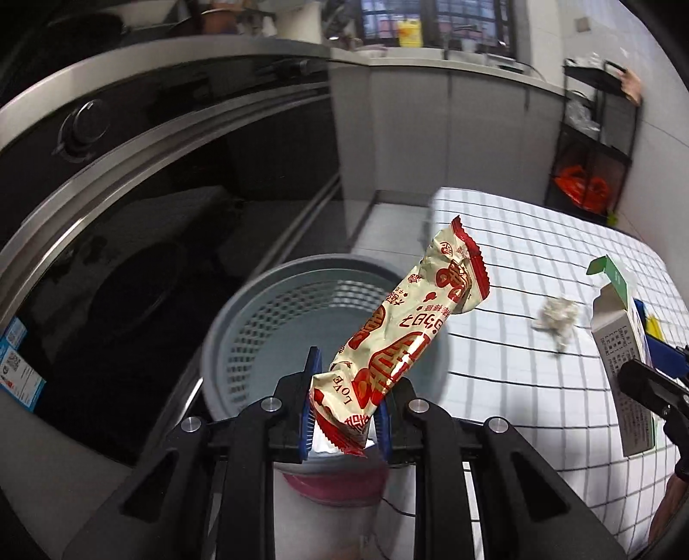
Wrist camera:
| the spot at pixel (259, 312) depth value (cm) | 35 |
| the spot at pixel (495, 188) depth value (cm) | 108 |
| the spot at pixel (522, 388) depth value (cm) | 21 |
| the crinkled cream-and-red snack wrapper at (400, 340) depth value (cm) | 10 |
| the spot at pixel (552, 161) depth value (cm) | 85 |
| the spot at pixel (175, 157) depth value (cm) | 25 |
